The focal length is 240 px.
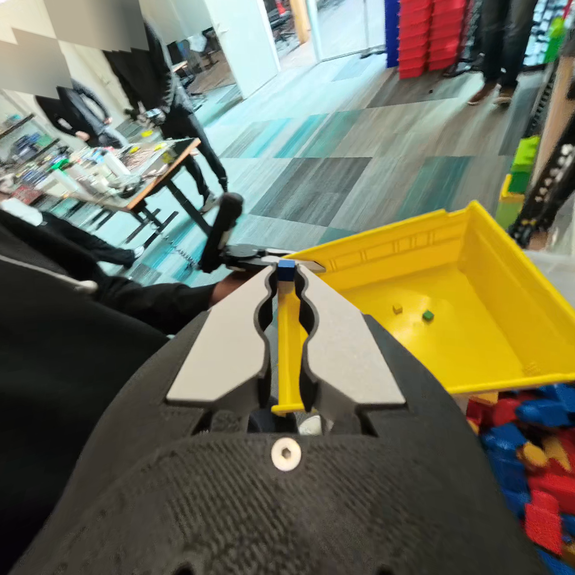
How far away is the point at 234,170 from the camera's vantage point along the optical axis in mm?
3103

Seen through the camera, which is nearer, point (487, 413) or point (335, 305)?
point (335, 305)

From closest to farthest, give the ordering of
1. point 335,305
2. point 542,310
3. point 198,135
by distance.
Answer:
point 335,305 < point 542,310 < point 198,135

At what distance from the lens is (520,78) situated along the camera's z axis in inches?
84.47

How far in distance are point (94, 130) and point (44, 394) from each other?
3.633m

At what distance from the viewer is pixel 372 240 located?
344mm

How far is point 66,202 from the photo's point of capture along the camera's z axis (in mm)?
4752

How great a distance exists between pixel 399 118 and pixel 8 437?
322.1 centimetres

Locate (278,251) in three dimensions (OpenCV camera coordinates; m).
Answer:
(-0.014, -0.058, 0.394)

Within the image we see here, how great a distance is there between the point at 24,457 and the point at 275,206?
2.363m

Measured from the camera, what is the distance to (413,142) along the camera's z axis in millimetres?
2172

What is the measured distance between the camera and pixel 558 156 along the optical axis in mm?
611

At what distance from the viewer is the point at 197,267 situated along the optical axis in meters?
2.257

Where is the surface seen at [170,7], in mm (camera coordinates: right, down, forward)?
(-2244, -5363, 4628)

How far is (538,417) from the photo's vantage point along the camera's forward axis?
380 millimetres

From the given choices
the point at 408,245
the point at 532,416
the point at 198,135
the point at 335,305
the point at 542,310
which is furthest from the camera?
the point at 198,135

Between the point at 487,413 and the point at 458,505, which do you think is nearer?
the point at 458,505

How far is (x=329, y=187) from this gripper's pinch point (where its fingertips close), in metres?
2.298

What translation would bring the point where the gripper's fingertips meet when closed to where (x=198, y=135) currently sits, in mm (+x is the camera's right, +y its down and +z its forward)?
(-816, -1372, 2048)

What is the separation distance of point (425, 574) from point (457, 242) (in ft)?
1.281

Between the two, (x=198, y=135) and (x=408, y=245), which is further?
(x=198, y=135)

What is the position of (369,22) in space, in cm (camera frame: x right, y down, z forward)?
(135.2, -437.2, 398.1)

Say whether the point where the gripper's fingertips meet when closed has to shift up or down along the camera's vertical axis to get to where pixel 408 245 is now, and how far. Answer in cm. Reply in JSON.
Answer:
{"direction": "up", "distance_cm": 4.7}

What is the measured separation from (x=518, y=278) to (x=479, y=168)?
208.3cm

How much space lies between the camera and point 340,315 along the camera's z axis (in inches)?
3.67

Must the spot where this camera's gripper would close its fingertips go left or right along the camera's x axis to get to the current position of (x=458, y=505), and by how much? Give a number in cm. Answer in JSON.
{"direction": "right", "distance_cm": 3.1}

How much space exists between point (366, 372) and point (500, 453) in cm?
47.6
